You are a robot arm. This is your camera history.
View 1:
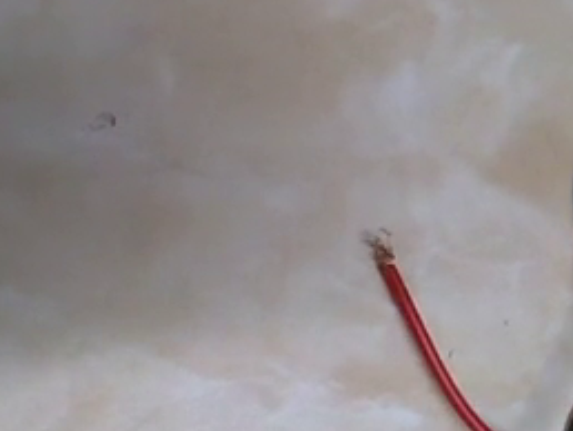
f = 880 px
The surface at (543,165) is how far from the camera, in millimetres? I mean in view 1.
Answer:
Depth: 218 mm.
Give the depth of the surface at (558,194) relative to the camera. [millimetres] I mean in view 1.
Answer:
Its depth is about 220 mm.
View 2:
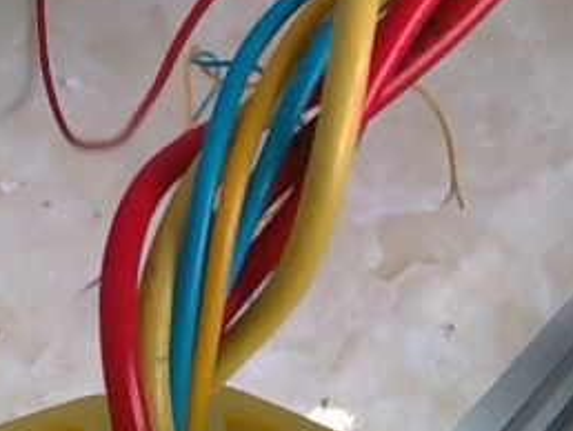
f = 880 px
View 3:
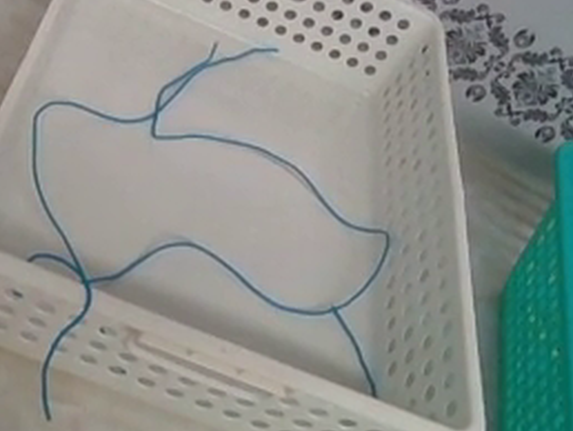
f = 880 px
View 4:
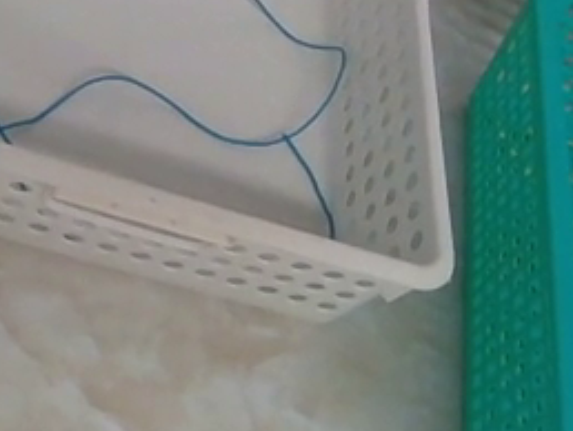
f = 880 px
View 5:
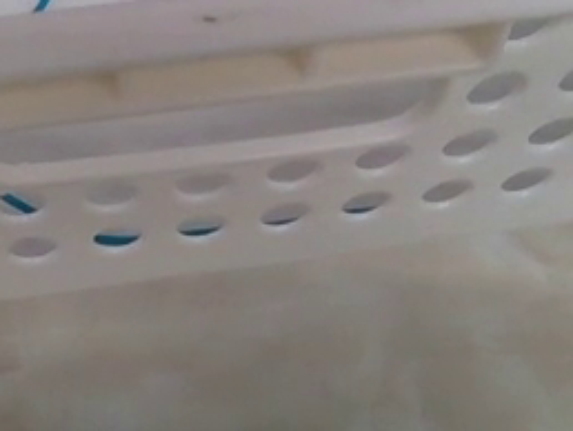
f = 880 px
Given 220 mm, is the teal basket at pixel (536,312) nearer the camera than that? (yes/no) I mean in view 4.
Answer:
No
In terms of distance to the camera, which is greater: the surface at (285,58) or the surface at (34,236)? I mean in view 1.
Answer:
The surface at (285,58), by depth.
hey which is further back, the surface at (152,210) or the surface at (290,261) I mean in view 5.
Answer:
The surface at (290,261) is deeper.
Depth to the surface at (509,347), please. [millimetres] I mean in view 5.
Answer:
Around 174 mm.
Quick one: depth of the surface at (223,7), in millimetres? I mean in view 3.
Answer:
Looks like 623 mm.
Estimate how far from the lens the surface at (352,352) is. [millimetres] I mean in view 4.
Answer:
Roughly 426 mm from the viewpoint.
